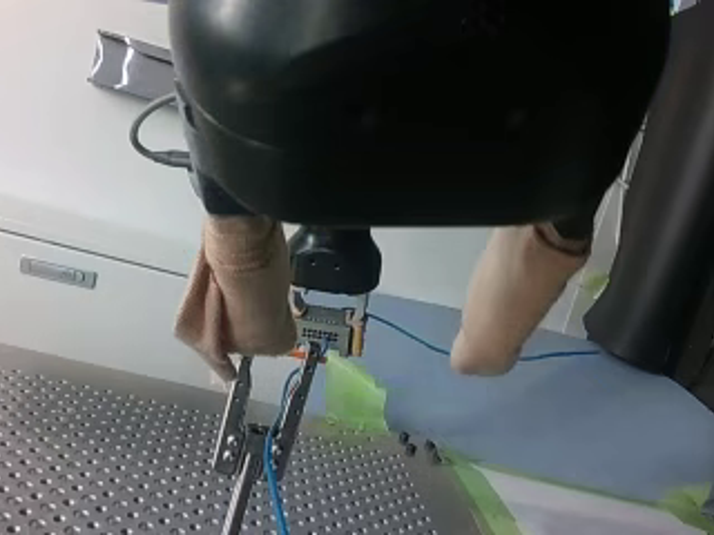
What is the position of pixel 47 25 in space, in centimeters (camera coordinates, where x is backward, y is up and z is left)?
(-124.9, 44.3, 56.6)

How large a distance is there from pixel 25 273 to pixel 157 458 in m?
0.686

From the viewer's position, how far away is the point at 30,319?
3.484ft

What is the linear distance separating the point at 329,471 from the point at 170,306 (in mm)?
601

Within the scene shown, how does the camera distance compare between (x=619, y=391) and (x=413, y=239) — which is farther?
(x=413, y=239)

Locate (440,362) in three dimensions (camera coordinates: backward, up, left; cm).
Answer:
(-98.8, -13.9, -12.2)

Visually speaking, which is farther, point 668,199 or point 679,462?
point 668,199

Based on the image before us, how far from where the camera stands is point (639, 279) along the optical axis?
1212 mm

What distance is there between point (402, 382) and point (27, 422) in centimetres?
49.0

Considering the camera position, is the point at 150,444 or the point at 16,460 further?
the point at 150,444

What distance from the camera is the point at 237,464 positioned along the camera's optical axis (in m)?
0.286

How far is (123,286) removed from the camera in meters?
1.084

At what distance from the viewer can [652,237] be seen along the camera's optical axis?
3.931ft

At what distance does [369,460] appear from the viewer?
620 mm

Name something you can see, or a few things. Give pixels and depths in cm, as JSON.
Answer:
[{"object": "post", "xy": [244, 431], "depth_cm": 28.6}, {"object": "blue sheet", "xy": [579, 411], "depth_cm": 95.4}]

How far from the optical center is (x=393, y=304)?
1182 millimetres

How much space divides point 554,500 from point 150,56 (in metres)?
1.065

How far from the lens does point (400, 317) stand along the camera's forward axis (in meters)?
1.123
